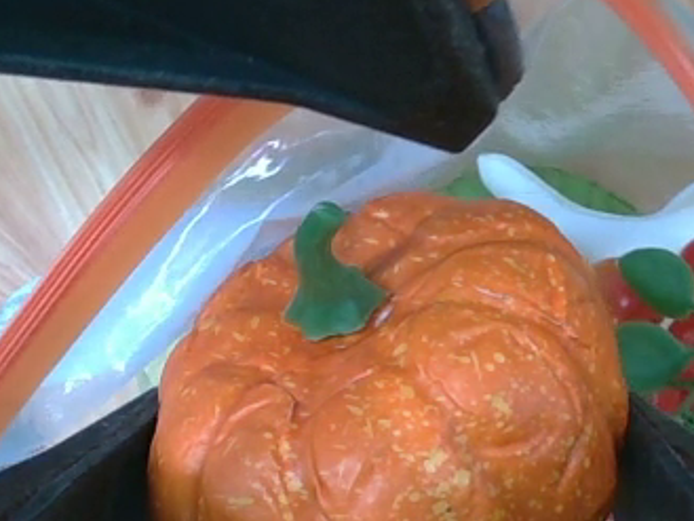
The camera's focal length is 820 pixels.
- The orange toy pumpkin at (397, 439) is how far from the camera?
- 4.0 in
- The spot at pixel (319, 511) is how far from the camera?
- 4.0 in
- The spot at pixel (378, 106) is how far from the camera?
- 4.6 in
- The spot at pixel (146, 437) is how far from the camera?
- 5.0 in
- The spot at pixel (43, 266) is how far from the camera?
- 14.9 in
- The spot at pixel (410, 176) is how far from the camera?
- 6.2 in
